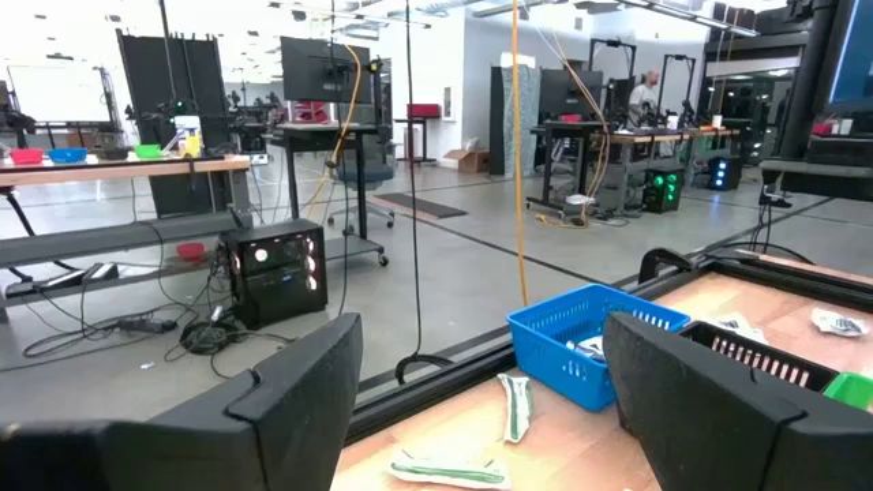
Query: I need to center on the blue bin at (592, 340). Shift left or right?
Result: Right.
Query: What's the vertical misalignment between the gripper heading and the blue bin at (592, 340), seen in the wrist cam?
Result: Down by 19.0 cm.
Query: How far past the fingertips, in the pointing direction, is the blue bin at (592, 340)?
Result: 30.4 cm.
